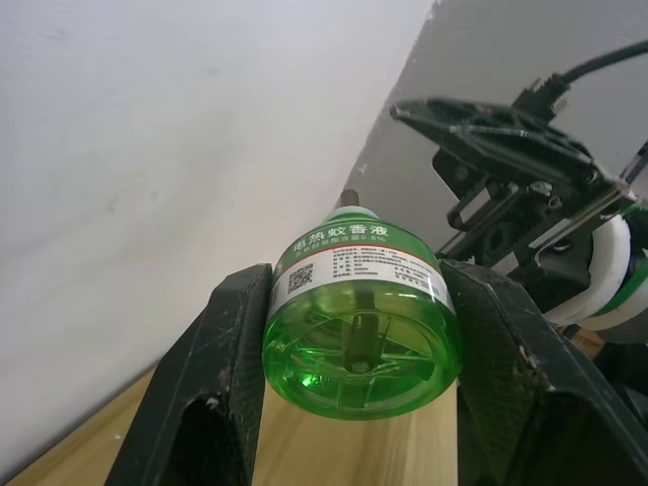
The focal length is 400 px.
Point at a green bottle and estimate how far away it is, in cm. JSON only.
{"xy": [360, 341], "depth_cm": 7.9}
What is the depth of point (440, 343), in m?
0.078
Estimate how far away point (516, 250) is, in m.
0.145
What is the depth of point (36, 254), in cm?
18.0
